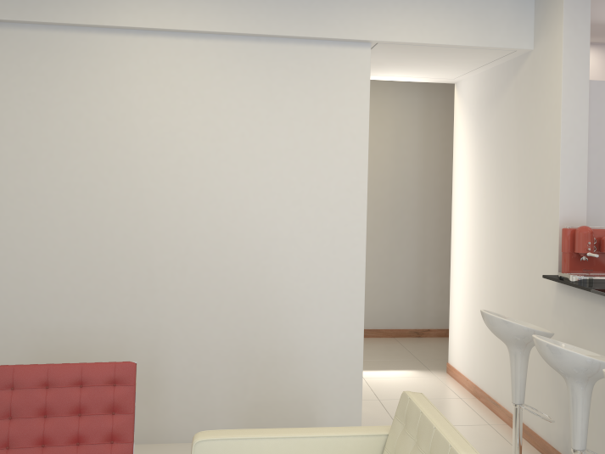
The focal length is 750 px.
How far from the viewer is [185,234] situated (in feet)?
16.8

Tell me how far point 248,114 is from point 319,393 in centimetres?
198

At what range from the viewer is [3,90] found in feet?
16.2

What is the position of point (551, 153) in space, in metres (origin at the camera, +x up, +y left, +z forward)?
(0.49, -1.66, 4.93)

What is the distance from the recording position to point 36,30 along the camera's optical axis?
495 cm

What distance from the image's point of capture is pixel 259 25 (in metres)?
5.01

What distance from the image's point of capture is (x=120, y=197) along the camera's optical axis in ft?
16.6

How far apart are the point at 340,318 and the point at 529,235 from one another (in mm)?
1463

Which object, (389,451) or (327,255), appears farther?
(327,255)

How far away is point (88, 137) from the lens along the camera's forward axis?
16.5 feet

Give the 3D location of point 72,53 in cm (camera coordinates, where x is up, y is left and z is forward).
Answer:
(115, 152, 498)

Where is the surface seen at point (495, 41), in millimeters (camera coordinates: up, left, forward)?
(1313, -1368, 5180)

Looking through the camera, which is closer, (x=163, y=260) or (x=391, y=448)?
(x=391, y=448)

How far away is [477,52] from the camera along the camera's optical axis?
5.39m

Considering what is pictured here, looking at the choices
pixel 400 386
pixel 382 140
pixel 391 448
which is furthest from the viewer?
pixel 382 140

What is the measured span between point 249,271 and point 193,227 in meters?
0.49

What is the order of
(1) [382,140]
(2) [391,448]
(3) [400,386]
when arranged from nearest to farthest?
(2) [391,448], (3) [400,386], (1) [382,140]

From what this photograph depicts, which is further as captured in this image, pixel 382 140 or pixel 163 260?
pixel 382 140

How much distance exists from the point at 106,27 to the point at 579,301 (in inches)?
138

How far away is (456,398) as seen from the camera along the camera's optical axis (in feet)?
20.9

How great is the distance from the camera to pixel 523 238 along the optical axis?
212 inches

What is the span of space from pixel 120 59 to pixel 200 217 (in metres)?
1.18

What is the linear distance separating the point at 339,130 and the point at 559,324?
6.38 ft
